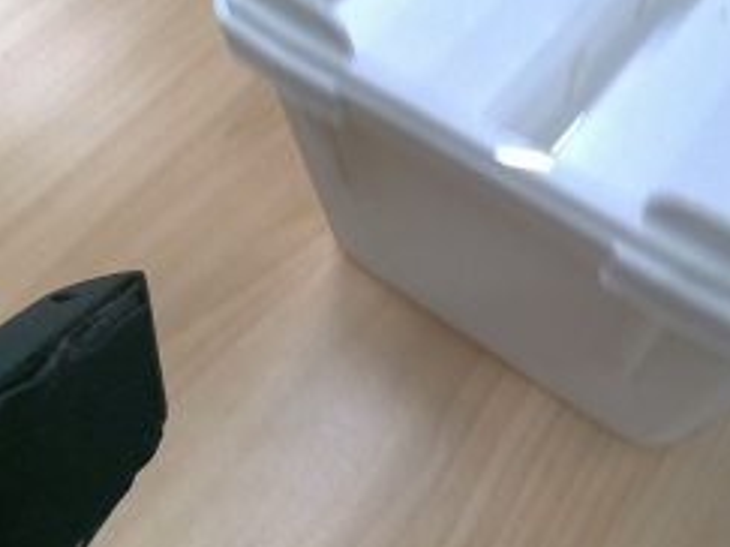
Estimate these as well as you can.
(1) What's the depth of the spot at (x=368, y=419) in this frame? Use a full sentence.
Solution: The image puts the spot at (x=368, y=419) at a depth of 24.8 cm.
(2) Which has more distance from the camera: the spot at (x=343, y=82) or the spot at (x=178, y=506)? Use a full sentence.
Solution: From the camera's viewpoint, the farther of the spot at (x=178, y=506) and the spot at (x=343, y=82) is the spot at (x=178, y=506).
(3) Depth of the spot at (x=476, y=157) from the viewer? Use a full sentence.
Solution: The camera sees the spot at (x=476, y=157) at a depth of 15.2 cm.
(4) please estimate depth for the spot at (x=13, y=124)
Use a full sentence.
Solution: The distance from the camera to the spot at (x=13, y=124) is 34.1 cm.
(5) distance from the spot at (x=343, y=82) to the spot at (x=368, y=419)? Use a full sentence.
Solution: The Euclidean distance from the spot at (x=343, y=82) to the spot at (x=368, y=419) measures 13.1 cm.
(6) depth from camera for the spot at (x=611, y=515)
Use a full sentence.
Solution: The camera sees the spot at (x=611, y=515) at a depth of 21.9 cm.
